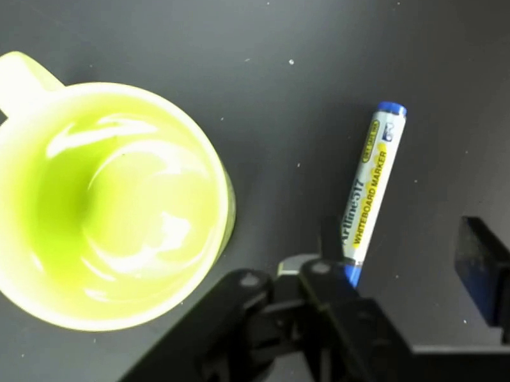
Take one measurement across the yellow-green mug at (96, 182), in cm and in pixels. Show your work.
True span: about 8.5 cm
Opposite edges: (54, 324), (126, 85)
Span in the image = sqrt((126 - 54)^2 + (324 - 85)^2) = 250 px
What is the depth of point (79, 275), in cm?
20.6
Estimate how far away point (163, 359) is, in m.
0.09
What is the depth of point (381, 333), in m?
0.09
